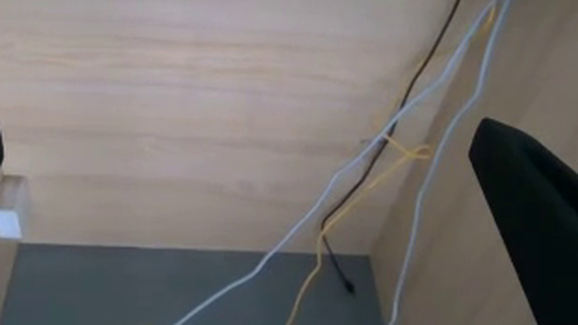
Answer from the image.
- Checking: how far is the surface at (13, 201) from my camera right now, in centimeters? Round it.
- It's 96 centimeters away.
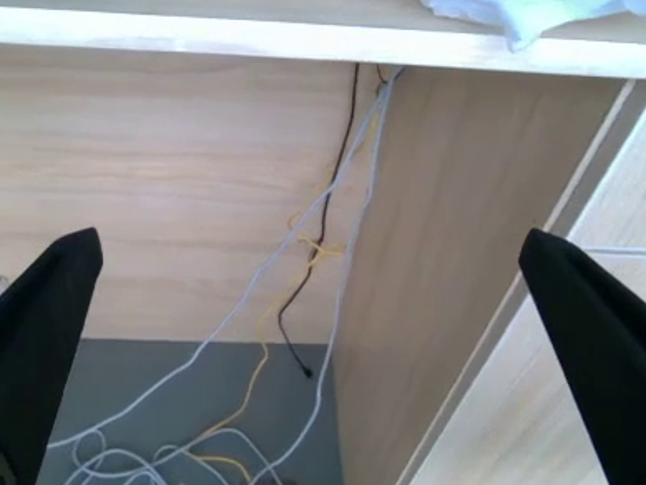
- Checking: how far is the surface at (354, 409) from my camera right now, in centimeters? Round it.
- It's 97 centimeters away.
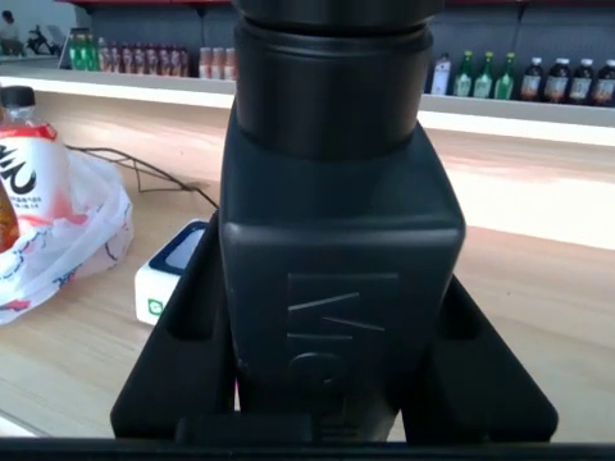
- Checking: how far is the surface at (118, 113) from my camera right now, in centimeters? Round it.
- It's 74 centimeters away.
